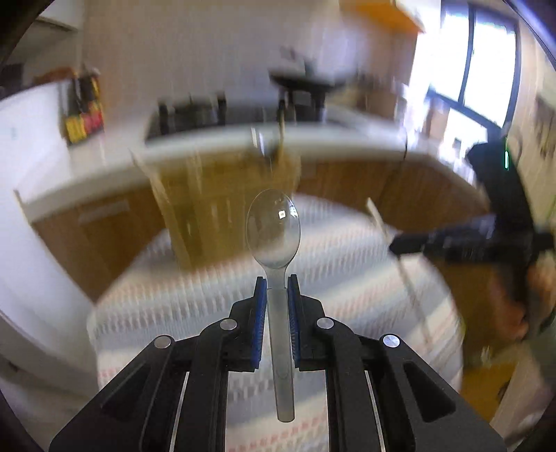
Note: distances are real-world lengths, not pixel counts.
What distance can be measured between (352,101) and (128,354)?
1520 millimetres

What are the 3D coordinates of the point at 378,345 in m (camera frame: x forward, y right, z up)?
(0.070, 0.040, -0.046)

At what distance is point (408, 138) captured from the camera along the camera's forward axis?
0.774 metres

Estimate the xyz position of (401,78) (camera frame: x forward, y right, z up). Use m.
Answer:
(0.987, 0.835, 1.026)

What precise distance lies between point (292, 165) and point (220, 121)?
39.0 centimetres

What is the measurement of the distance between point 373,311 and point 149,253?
0.372m

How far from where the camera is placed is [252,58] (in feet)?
2.441

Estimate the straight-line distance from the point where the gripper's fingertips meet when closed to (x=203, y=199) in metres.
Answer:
0.146

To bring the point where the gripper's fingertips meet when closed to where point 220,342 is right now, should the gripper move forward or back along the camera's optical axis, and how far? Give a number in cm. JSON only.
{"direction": "back", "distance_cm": 6.0}

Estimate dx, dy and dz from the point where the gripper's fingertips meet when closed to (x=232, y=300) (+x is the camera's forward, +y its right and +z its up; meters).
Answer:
(0.149, -0.063, -0.062)

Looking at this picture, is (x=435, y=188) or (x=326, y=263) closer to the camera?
(x=326, y=263)

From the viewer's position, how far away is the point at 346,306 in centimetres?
28.8

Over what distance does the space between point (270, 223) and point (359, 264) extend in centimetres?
26.7

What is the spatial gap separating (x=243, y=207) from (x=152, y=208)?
11.06 inches

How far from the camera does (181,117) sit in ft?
1.763

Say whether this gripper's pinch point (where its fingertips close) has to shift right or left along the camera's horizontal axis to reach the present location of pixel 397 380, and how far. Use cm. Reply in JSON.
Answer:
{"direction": "right", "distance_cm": 3.9}

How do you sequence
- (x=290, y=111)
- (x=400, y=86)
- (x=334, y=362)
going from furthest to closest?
(x=400, y=86) → (x=290, y=111) → (x=334, y=362)

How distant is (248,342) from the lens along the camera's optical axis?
0.075m

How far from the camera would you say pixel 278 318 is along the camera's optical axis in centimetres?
10.7

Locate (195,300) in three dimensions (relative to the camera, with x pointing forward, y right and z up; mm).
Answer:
(271, -116, -98)

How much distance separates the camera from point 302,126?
55.5 centimetres

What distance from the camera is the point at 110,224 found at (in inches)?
15.02

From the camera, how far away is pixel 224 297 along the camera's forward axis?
282 millimetres

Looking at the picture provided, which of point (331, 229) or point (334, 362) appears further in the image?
point (331, 229)

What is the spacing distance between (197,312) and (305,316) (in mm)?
220

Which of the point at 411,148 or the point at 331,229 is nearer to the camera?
the point at 331,229

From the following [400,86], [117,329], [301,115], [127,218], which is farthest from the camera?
[400,86]
